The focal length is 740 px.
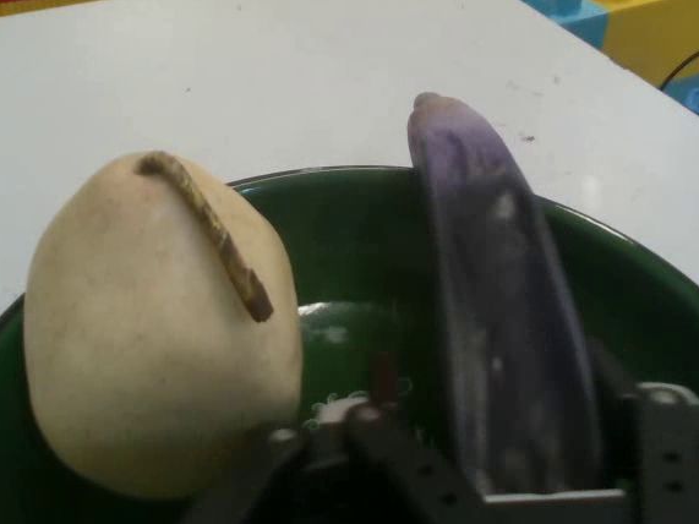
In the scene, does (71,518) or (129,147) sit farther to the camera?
(129,147)

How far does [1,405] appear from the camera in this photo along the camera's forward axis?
19.6 centimetres

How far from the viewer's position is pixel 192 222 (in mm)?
162

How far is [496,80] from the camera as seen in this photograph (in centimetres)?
38.6

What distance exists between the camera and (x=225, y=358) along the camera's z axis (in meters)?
0.16

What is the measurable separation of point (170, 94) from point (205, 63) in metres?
0.04

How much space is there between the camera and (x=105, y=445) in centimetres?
16.6

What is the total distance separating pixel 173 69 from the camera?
387 mm

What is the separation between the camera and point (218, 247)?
159 mm

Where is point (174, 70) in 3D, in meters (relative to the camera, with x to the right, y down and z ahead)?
(-0.091, -0.100, 0.387)

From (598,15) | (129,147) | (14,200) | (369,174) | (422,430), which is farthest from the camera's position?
(598,15)

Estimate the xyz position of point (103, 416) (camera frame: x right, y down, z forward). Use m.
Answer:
(-0.053, 0.033, 0.161)

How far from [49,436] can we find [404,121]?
23.4cm

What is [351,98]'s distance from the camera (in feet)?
1.22

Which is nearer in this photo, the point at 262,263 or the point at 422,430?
the point at 262,263

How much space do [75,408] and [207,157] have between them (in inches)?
7.35

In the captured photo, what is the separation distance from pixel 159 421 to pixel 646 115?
0.954ft

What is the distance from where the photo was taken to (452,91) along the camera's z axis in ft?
1.24

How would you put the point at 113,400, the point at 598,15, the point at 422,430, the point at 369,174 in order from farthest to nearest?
the point at 598,15
the point at 369,174
the point at 422,430
the point at 113,400

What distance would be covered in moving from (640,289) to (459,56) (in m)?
0.21

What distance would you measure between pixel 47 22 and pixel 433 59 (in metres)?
0.22

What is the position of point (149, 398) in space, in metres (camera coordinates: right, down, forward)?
(-0.043, 0.030, 0.161)

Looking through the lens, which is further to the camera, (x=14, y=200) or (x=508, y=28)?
(x=508, y=28)
